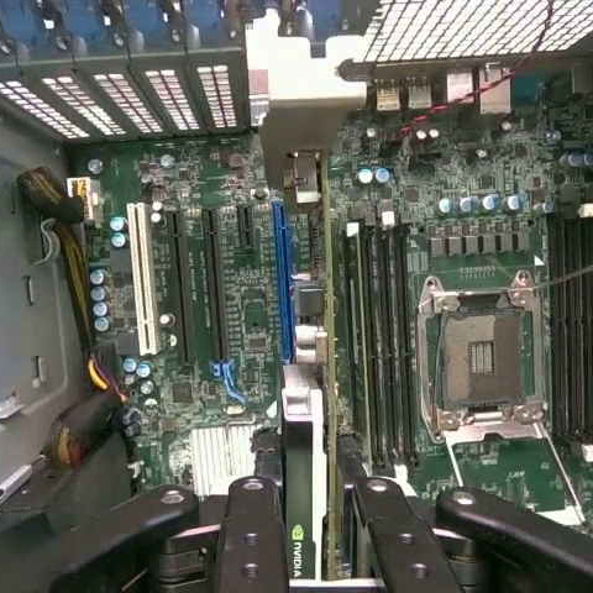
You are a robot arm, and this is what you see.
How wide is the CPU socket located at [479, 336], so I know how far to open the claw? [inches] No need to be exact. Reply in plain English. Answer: My estimate is 3 in.
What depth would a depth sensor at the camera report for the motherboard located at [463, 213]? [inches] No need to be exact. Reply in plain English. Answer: The motherboard located at [463, 213] sits about 11 in away.
